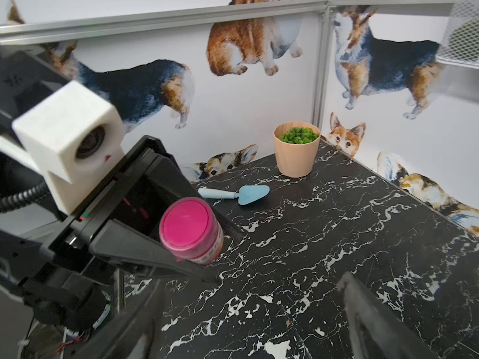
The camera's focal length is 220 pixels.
| forward reach from fingertips to the pink paint jar | 3.0 centimetres. |
| alignment offset from the gripper axis to the pink paint jar | Left by 3.6 centimetres, then up by 0.4 centimetres. |
